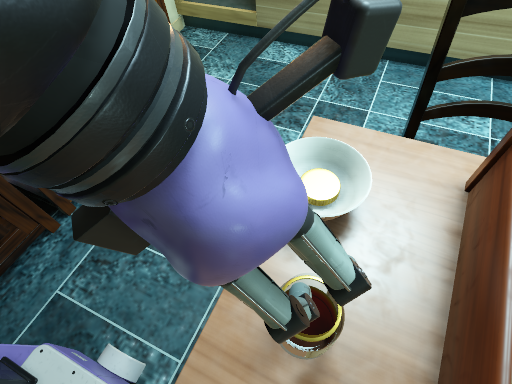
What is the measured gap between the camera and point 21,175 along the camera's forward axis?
0.066 m

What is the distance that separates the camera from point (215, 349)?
1.139ft

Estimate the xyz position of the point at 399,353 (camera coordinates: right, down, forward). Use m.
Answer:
(0.161, 0.181, 0.332)

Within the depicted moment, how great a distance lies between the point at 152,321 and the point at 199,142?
1187 mm

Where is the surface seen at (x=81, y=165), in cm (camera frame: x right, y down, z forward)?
(-3.8, -0.6, 6.5)

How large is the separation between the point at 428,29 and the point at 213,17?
143.9 cm

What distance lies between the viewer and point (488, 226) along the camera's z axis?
338 mm

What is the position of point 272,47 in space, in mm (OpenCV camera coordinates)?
(119, -1041, 2138)

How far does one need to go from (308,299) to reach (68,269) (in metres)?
1.364

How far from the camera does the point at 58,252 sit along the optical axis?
4.244 feet

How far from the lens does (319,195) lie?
43.2cm

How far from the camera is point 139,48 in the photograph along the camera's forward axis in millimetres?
62

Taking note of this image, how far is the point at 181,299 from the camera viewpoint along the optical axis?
3.738 ft

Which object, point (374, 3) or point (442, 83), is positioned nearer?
point (374, 3)

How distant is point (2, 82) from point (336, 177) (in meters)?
0.435

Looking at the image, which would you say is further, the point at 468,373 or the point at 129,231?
the point at 468,373

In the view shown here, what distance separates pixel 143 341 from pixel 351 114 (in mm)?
1485

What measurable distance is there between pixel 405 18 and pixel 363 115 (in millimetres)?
608

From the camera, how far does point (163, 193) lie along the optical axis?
0.085 meters

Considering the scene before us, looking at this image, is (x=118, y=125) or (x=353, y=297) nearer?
(x=118, y=125)

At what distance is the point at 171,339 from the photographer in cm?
106.0

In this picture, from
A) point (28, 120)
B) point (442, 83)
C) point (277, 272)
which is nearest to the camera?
point (28, 120)

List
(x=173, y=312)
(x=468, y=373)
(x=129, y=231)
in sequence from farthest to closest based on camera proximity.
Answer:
(x=173, y=312)
(x=468, y=373)
(x=129, y=231)
